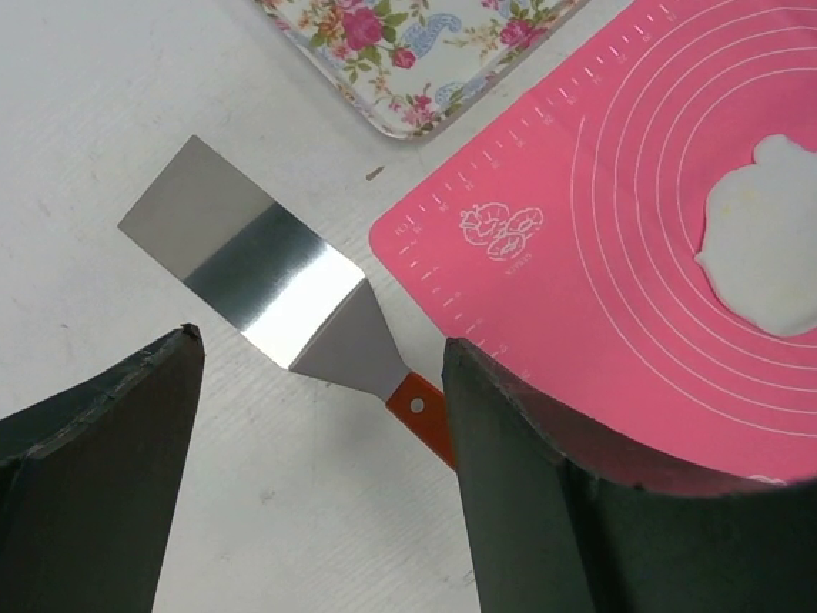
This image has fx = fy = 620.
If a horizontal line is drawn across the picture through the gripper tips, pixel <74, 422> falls below it.
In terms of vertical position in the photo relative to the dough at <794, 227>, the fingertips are further down.
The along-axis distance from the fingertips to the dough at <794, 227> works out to 15.6cm.
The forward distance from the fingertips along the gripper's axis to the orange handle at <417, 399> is 6.1cm.
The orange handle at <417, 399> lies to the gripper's right.
